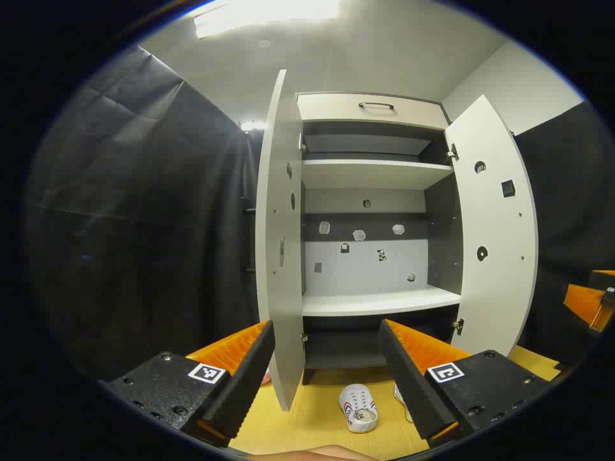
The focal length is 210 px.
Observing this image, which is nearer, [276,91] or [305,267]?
[276,91]

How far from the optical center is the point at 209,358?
0.085 meters

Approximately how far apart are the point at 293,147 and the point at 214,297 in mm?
700

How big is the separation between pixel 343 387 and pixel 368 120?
2.994ft

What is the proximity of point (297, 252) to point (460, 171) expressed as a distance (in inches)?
19.61

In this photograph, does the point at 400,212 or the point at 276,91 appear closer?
the point at 276,91

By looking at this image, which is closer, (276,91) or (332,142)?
(276,91)

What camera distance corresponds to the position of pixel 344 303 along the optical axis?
54.1 cm

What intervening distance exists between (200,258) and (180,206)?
0.240 metres

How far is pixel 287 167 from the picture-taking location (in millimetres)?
365

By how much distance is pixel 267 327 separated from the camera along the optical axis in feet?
0.461

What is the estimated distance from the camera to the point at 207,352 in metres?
0.090

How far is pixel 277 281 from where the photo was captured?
0.290 metres

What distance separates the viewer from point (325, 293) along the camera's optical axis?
72.7 centimetres

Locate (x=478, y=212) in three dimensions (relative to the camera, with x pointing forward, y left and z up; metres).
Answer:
(0.363, -0.405, 0.051)

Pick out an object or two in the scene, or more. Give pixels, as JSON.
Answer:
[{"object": "yellow floor", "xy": [319, 416]}]

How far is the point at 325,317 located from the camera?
67.6 cm

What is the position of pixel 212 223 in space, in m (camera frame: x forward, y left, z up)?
(0.813, 0.409, 0.034)
